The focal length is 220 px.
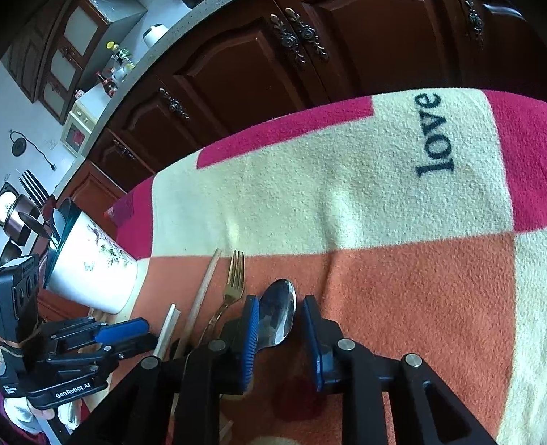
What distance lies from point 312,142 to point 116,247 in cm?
27.2

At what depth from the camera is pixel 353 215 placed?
5.18 inches

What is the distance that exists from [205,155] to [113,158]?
102.0 centimetres

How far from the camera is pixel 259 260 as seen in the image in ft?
0.53

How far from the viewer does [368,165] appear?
127mm

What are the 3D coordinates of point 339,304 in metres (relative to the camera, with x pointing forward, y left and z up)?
(0.113, -0.037, -0.044)

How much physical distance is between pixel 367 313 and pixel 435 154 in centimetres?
10.0

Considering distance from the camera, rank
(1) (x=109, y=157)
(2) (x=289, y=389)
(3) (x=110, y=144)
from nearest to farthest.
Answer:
(2) (x=289, y=389), (3) (x=110, y=144), (1) (x=109, y=157)

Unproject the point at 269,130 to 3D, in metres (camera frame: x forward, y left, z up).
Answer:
(0.165, 0.003, 0.072)

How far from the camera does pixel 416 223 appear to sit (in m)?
0.11

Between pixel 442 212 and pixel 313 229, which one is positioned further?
pixel 313 229

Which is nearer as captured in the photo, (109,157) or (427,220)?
(427,220)

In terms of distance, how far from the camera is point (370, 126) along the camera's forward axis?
4.83 inches

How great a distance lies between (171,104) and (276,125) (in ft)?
2.04

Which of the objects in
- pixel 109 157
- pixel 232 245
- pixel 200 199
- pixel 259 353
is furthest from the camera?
pixel 109 157

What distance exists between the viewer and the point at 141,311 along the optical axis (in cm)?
20.6

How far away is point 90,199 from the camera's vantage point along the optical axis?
3.037 feet

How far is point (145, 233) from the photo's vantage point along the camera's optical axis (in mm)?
264

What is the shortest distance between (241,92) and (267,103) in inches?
3.09

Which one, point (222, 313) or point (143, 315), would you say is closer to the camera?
point (222, 313)

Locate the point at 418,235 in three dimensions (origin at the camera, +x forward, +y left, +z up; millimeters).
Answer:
(107, -81, -5)

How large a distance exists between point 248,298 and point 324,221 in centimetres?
6.8

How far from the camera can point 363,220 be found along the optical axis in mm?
128
